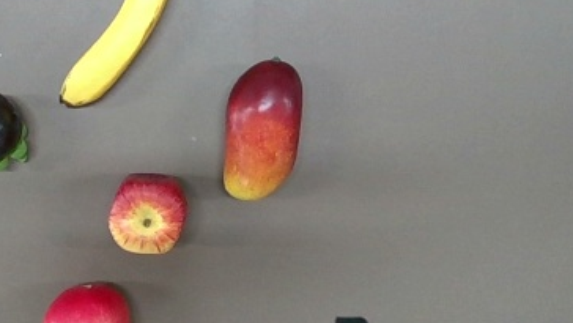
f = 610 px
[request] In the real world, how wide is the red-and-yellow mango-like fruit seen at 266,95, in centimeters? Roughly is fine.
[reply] About 6 cm
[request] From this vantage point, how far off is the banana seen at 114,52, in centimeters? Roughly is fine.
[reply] About 51 cm
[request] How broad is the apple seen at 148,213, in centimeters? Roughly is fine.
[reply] About 6 cm
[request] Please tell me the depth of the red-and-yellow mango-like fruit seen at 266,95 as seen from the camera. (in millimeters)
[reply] About 493 mm
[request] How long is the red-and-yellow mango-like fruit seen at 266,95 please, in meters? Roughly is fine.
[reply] About 0.12 m
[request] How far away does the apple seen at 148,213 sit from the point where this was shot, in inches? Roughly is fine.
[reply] About 19 in
